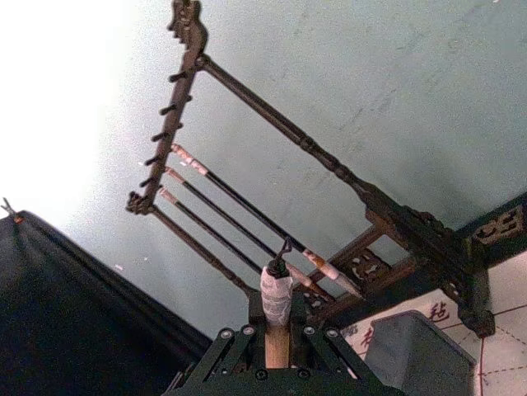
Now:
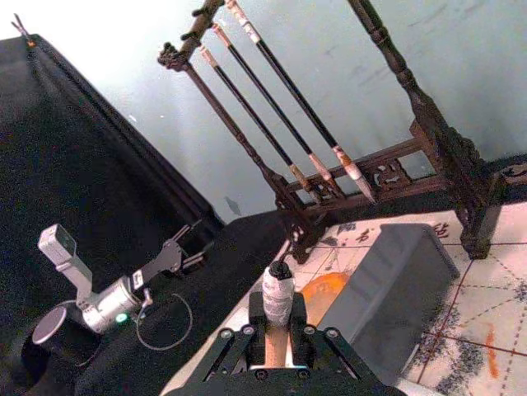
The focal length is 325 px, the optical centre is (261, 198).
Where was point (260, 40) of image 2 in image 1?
[208, 171]
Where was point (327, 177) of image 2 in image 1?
[308, 284]
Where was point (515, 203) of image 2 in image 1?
[499, 263]
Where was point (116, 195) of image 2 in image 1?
[107, 354]
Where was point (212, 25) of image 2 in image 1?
[165, 168]
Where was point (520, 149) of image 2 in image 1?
[483, 210]
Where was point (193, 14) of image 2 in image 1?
[146, 163]
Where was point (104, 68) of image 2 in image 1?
[86, 226]
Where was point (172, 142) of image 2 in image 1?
[160, 282]
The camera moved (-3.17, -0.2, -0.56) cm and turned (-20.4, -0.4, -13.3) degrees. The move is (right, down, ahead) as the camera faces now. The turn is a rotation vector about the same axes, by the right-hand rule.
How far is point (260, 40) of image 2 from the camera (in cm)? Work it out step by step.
Match in image 1: (208, 171)
Lens distortion: small
With the camera's turn undone = (208, 171) rotated by (20.4, 0.4, 13.3) degrees = (228, 33)
Parallax in x = 228 − 260 = -32 px
Pixels from centre = 228 − 261 = -33 px
Depth = (focal length × move right − pixels from centre × move ahead) ÷ parallax = (325 × (-3.17) − (-33) × (-0.56)) ÷ (-32) = (-1030.25 − 18.48) ÷ (-32) = -1048.73 ÷ (-32) = 32.8 cm
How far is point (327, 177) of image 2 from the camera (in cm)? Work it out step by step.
Match in image 1: (308, 284)
Lens distortion: small
With the camera's turn undone = (308, 284) rotated by (20.4, 0.4, 13.3) degrees = (302, 176)
Parallax in x = 302 − 327 = -25 px
Pixels from centre = 302 − 261 = 41 px
Depth = (focal length × move right − pixels from centre × move ahead) ÷ parallax = (325 × (-3.17) − 41 × (-0.56)) ÷ (-25) = (-1030.25 − (-22.96)) ÷ (-25) = -1007.29 ÷ (-25) = 40.3 cm
